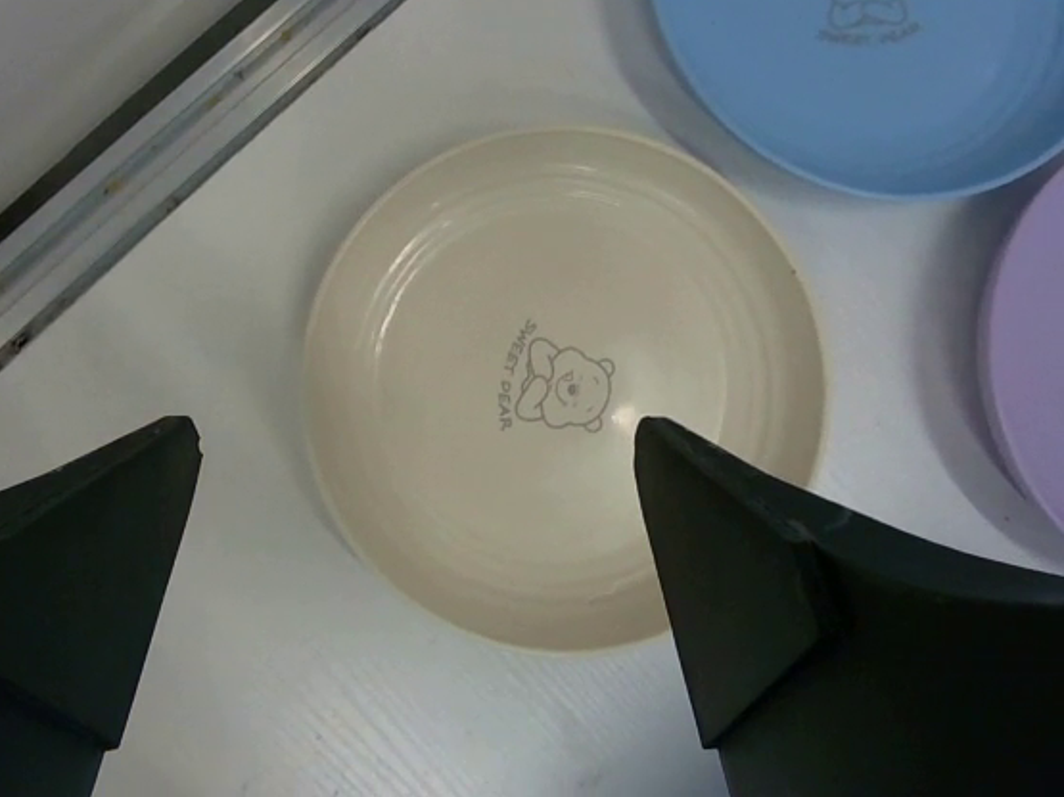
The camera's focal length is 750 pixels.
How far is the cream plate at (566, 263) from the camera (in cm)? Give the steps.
True span ~ 19.8 cm
Edge pixels: (377, 566), (734, 191)
Span in the image = sqrt((734 - 377)**2 + (566 - 191)**2) = 518 px
Distance = focal length * true span / span in the image = 750 * 19.8 / 518 = 28.7 cm
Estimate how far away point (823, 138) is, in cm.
30.6
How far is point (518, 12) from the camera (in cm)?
31.2
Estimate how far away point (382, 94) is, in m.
0.308
